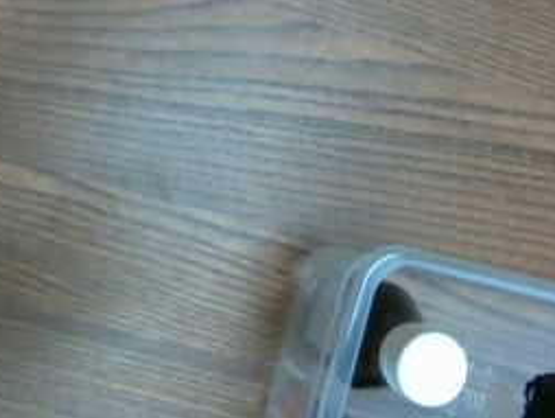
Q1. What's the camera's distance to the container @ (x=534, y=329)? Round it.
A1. 42 centimeters or so.

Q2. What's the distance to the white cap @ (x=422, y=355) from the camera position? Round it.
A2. The camera is 28 centimeters from the white cap @ (x=422, y=355).

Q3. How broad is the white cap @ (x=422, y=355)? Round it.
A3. It's about 3 centimeters across.

